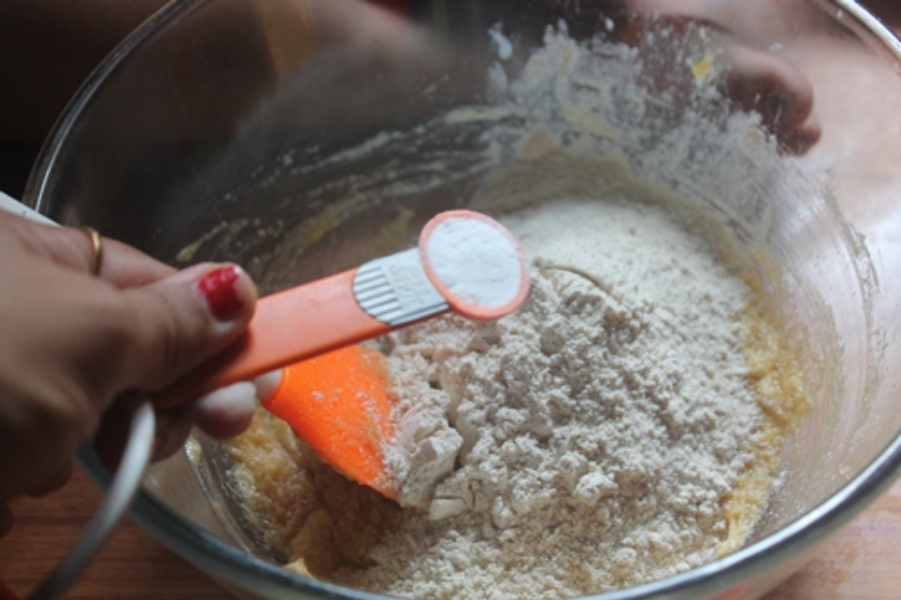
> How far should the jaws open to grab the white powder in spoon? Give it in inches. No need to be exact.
Approximately 1 in
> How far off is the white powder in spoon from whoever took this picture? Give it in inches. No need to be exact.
Approximately 14 in
